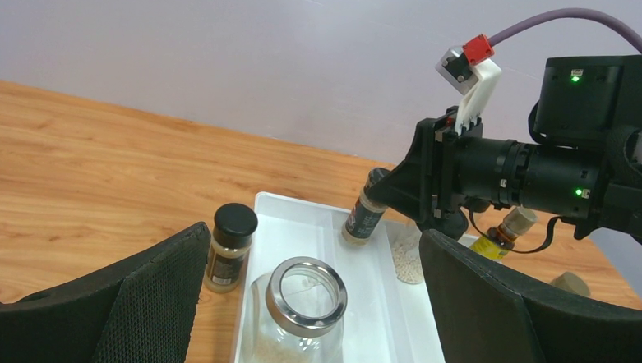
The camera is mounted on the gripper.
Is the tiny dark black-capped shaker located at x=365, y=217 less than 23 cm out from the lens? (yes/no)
no
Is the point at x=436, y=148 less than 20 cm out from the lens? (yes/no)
no
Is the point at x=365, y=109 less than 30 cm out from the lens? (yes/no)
no
